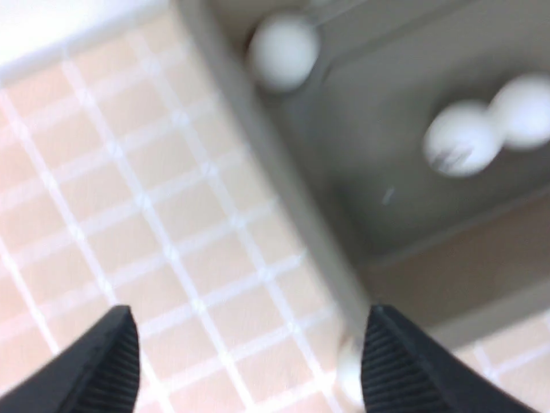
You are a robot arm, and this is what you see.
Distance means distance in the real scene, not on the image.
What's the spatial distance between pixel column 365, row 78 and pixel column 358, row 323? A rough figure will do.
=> Approximately 7 inches
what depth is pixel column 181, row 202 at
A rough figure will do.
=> Approximately 13 inches
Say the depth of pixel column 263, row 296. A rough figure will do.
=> Approximately 13 inches
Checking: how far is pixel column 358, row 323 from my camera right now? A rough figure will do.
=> Approximately 10 inches
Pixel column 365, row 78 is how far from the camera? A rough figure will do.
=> Approximately 13 inches
